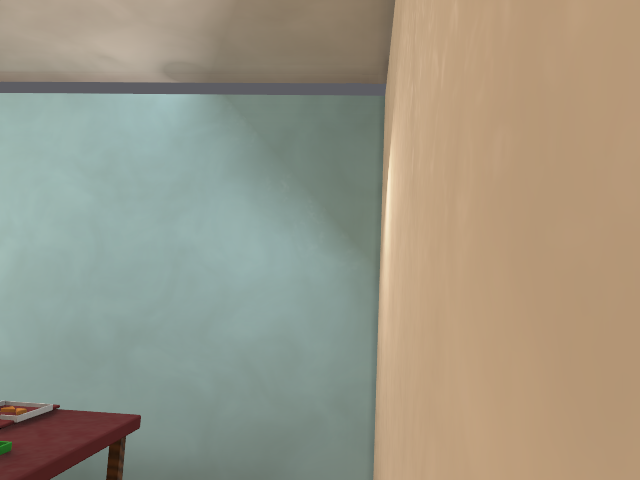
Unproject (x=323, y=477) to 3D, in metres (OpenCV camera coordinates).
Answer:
(0.017, 1.175, 2.444)

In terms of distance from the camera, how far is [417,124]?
81.0 cm

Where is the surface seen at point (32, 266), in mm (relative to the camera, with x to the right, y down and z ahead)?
(-1577, 145, 2710)

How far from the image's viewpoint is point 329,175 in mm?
2626

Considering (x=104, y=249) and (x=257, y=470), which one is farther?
(x=104, y=249)

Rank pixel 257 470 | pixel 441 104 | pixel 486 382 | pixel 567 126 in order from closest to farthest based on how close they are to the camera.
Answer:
pixel 567 126 → pixel 486 382 → pixel 441 104 → pixel 257 470

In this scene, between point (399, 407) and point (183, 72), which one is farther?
point (183, 72)

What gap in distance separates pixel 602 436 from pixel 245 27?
2.342 m

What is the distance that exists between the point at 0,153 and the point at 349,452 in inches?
99.33

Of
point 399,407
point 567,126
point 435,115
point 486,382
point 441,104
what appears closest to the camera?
point 567,126

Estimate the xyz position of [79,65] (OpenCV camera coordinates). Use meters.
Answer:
(-1.305, -0.947, 2.681)

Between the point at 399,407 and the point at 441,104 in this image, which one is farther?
the point at 399,407

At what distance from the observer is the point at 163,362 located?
8.473ft

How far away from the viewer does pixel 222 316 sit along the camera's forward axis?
2585 mm

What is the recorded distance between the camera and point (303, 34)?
7.419 ft

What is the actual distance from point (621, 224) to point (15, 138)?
3.276 meters

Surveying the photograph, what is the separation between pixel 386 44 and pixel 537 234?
2.291 m

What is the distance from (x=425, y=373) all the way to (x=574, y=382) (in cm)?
43.6

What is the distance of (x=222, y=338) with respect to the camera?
2571 mm

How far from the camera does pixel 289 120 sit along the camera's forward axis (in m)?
2.682

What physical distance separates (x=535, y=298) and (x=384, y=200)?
6.586 feet

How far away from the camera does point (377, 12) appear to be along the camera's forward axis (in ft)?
6.766

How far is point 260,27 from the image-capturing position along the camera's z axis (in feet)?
7.279
